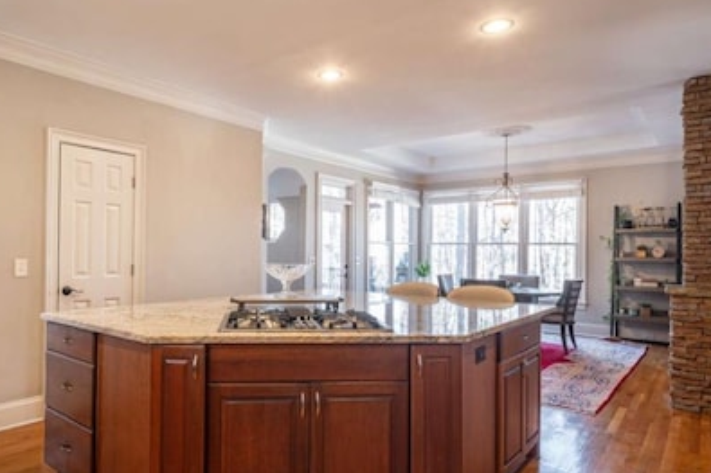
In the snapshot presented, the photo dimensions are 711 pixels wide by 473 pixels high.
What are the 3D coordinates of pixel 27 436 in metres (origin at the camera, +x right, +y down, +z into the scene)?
(-2.19, 1.34, 3.11)

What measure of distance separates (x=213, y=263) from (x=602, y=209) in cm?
602

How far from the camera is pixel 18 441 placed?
3.02 m

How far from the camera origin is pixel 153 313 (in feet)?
8.38

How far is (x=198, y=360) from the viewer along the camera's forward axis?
1.96 metres

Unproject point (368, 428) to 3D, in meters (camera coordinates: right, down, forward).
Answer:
(0.04, 0.80, 2.12)

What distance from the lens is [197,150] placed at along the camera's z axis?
4.62m

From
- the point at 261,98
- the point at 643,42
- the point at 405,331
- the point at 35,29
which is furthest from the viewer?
the point at 261,98

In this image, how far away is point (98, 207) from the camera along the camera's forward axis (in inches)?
149

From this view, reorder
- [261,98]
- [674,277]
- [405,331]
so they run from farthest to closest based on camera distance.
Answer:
1. [674,277]
2. [261,98]
3. [405,331]

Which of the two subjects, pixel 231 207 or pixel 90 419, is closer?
pixel 90 419

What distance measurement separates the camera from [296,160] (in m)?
6.91

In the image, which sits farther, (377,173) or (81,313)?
(377,173)

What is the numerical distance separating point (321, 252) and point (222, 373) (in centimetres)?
536

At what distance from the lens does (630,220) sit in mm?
7719

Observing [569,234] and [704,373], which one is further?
[569,234]

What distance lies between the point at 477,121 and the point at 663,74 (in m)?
1.82

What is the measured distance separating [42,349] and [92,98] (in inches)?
77.3

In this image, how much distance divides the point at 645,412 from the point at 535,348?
1855 millimetres

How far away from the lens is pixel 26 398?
332cm

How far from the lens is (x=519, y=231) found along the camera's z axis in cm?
874

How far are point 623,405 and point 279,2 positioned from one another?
4075 millimetres

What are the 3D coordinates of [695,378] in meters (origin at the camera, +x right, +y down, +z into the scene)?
(2.65, 1.13, 4.36)
